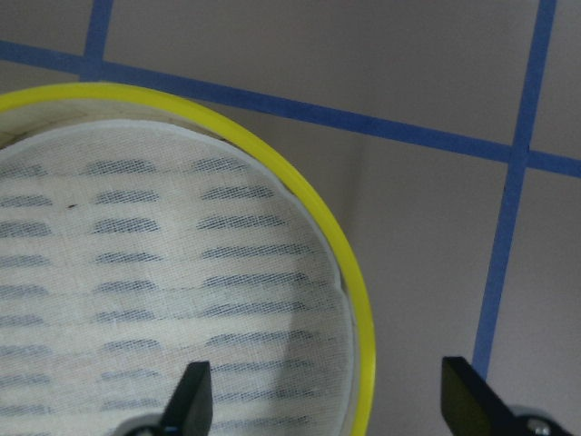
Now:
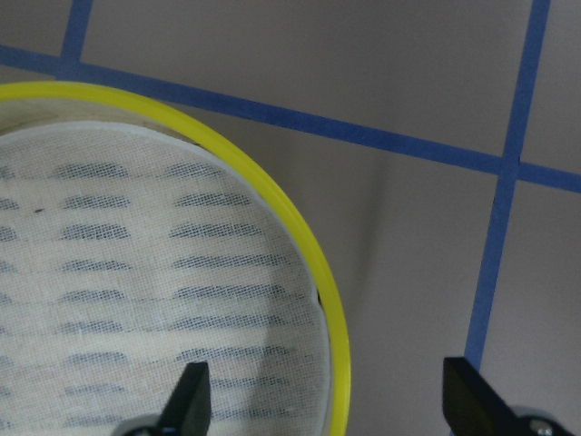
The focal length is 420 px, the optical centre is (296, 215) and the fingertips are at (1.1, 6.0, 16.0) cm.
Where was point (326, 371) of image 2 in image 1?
[349, 352]
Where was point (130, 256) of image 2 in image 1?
[160, 248]
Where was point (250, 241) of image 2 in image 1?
[274, 231]
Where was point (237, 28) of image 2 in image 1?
[253, 25]
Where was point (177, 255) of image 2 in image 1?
[205, 246]
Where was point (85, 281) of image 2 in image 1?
[118, 272]
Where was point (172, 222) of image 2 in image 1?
[199, 215]
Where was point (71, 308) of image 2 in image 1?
[105, 298]
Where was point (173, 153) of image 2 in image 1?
[199, 149]
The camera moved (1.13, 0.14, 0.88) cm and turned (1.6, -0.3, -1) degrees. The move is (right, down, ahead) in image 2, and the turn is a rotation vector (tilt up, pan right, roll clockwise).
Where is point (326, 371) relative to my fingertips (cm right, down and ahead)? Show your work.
Match in image 1: (349, 352)
Lens distortion: small
With the camera's turn undone = (349, 352) rotated by (-1.6, 0.3, 1) degrees = (349, 366)
Shift in x = 349 − 326 = 23 px
Pixels from centre = 349 − 296 = 53 px
Depth = (focal length × move right − pixels from centre × move ahead) / shift = (420 × 1.13 − 53 × 0.88) / 23 = (474.6 − 46.64) / 23 = 427.96 / 23 = 18.6 cm
Right of the camera = (x − centre x) × depth / focal length = (326 − 296) × 18.6 / 420 = 1.3 cm
Down from the camera = (y − centre y) × depth / focal length = (371 − 215) × 18.6 / 420 = 6.9 cm
From the fingertips = (right, down, depth) − fingertips = (1.3, 6.9, 18.6) − (1.1, 6.0, 16.0) = (0.2, 0.9, 2.6) cm
Would closing now pinch that exact spot? no
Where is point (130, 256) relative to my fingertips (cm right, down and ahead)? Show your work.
Match in image 1: (160, 248)
Lens distortion: small
With the camera's turn undone = (160, 248) rotated by (-1.6, 0.3, 1) degrees = (161, 257)
Shift in x = 161 − 130 = 31 px
Pixels from centre = 161 − 296 = -135 px
Depth = (focal length × move right − pixels from centre × move ahead) / shift = (420 × 1.13 − (-135) × 0.88) / 31 = (474.6 − (-118.8)) / 31 = 593.4 / 31 = 19.1 cm
Right of the camera = (x − centre x) × depth / focal length = (130 − 296) × 19.1 / 420 = -7.5 cm
Down from the camera = (y − centre y) × depth / focal length = (256 − 215) × 19.1 / 420 = 1.9 cm
From the fingertips = (right, down, depth) − fingertips = (-7.5, 1.9, 19.1) − (1.1, 6.0, 16.0) = (-8.6, -4.1, 3.1) cm
Would closing now pinch that exact spot? no
